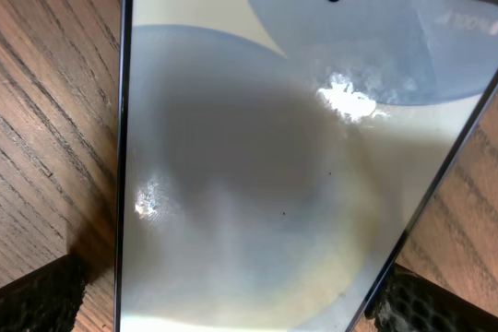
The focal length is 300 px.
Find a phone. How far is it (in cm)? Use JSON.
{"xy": [302, 102], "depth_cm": 7.2}
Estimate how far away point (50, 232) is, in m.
0.089
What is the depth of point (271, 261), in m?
0.093
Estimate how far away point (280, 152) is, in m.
0.077
